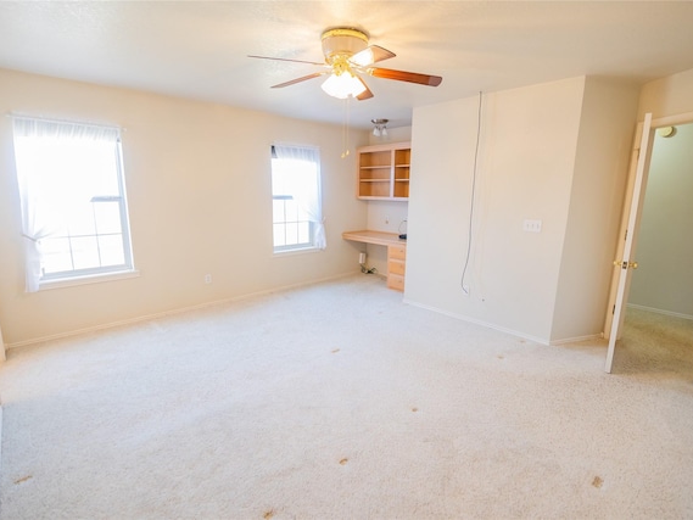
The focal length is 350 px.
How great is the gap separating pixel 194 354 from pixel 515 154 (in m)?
3.53

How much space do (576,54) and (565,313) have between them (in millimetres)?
2223

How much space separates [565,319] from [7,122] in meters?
5.27

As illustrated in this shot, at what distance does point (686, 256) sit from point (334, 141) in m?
4.71

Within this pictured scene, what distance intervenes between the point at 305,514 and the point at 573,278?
10.0ft

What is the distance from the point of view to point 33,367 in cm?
288

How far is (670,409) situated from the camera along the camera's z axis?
2349mm

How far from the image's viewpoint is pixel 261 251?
4.87m

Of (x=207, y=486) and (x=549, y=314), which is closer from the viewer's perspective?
(x=207, y=486)

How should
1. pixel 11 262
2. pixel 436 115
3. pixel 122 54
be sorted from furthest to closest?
pixel 436 115 → pixel 11 262 → pixel 122 54

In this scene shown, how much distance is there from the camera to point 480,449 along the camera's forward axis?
200cm

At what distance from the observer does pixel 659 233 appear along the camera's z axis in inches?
166

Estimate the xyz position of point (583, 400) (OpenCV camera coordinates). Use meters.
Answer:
(1.67, 0.99, 2.47)

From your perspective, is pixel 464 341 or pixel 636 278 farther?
pixel 636 278

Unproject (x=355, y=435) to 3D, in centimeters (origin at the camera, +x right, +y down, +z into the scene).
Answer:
(5, 105, 211)

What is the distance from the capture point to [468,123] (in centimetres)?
371

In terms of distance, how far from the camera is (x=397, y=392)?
2.56 metres

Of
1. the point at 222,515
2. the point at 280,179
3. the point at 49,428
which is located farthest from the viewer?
the point at 280,179

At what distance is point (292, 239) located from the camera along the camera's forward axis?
5.35 metres

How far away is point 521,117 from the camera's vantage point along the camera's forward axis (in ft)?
10.9

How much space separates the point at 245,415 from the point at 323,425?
517 millimetres

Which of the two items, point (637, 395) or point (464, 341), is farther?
point (464, 341)

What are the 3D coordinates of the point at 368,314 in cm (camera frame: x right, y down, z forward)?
(26, 65, 416)
